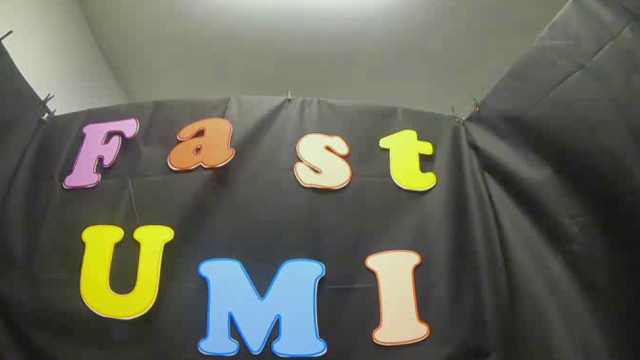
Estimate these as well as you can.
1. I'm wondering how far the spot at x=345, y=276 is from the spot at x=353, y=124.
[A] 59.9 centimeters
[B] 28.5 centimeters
A
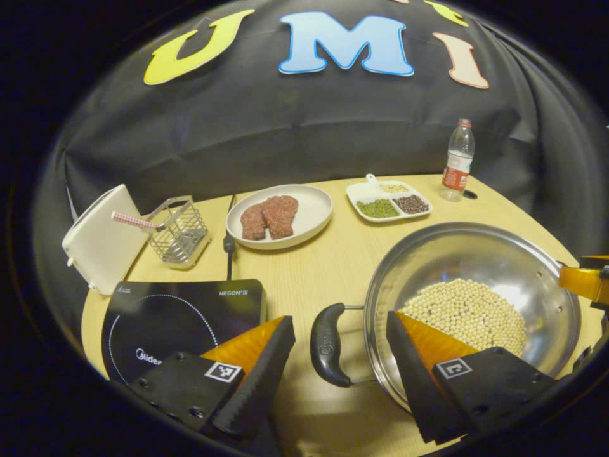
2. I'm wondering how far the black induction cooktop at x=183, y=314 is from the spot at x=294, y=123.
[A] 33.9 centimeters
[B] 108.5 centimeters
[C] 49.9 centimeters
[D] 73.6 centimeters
C
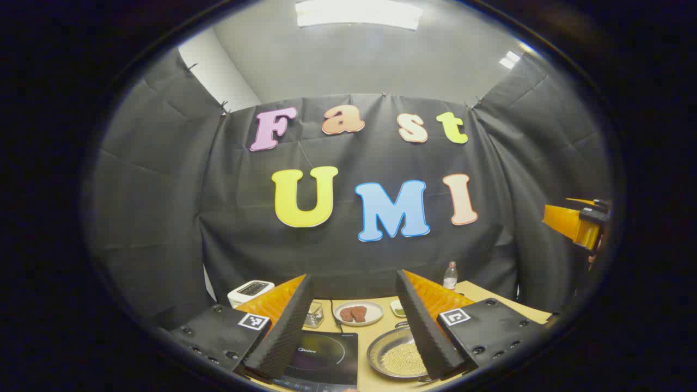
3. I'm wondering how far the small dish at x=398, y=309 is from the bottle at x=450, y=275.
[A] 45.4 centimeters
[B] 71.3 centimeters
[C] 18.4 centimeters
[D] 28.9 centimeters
D
